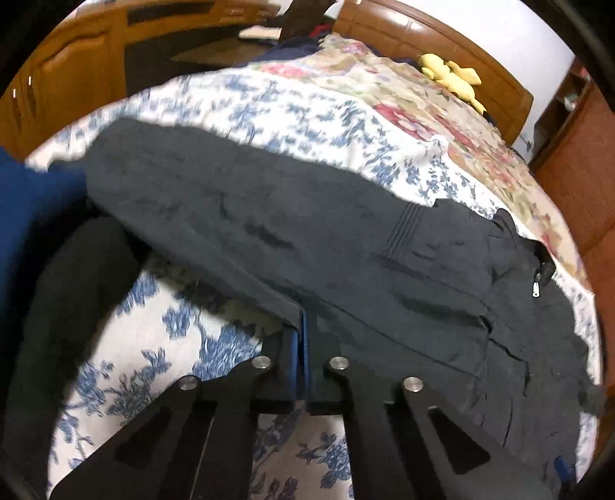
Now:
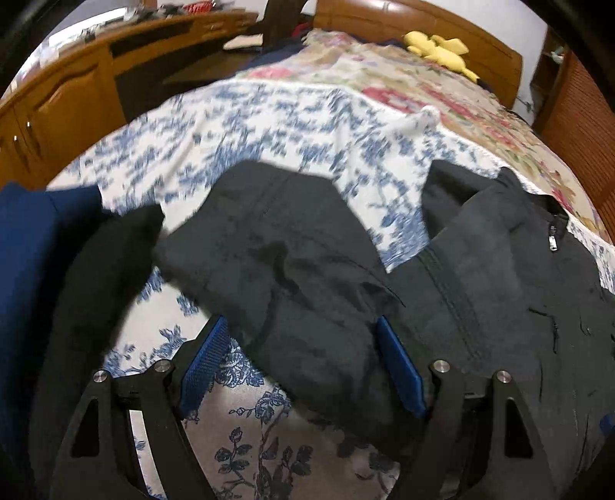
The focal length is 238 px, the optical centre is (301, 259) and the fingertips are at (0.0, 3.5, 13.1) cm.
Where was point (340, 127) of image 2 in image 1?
[353, 146]
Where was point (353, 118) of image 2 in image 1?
[365, 136]
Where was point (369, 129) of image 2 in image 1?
[380, 151]
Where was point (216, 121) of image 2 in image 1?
[222, 113]
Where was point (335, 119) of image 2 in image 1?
[347, 134]
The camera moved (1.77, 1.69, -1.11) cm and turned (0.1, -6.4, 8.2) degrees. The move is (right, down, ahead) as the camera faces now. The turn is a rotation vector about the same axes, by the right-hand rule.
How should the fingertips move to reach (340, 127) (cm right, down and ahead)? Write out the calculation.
Same point in image 1: (353, 146)
Lens distortion: too large to triangulate
Estimated depth ≈ 23.9 cm
Right of the camera ≈ 4.5 cm
Down from the camera ≈ -15.0 cm
Offset = (right, down, depth) − fingertips = (4.5, -15.0, 23.9) − (0.0, 3.5, 13.1) = (4.5, -18.5, 10.8) cm
Between the fingers? no
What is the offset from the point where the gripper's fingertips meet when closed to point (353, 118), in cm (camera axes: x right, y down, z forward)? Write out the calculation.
Same point in image 1: (365, 136)
Lens distortion: too large to triangulate
Estimated depth ≈ 26.0 cm
Right of the camera ≈ 6.7 cm
Down from the camera ≈ -18.0 cm
Offset = (right, down, depth) − fingertips = (6.7, -18.0, 26.0) − (0.0, 3.5, 13.1) = (6.7, -21.5, 12.9) cm
Between the fingers? no
